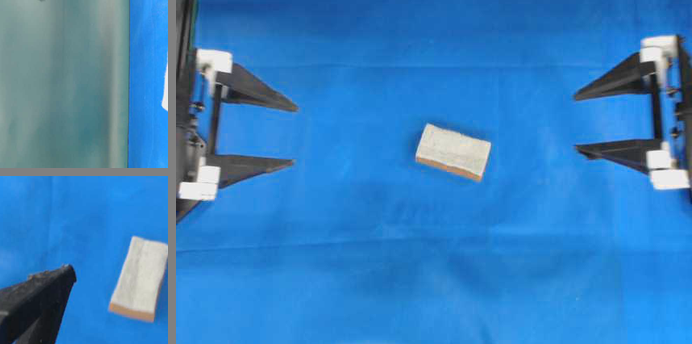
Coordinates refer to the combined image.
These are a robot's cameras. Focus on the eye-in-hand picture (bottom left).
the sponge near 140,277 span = 111 millimetres
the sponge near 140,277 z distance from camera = 417 millimetres
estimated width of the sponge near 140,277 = 54 millimetres
